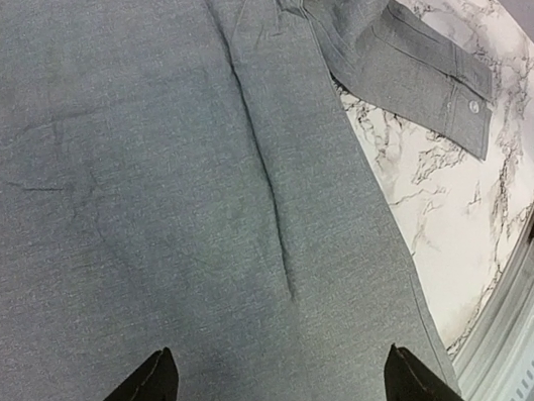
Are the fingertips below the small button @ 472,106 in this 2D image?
yes
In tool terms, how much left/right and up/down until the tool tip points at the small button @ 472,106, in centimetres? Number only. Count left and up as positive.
(-17.9, 4.6)
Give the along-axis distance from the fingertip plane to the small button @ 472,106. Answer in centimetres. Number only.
22.0
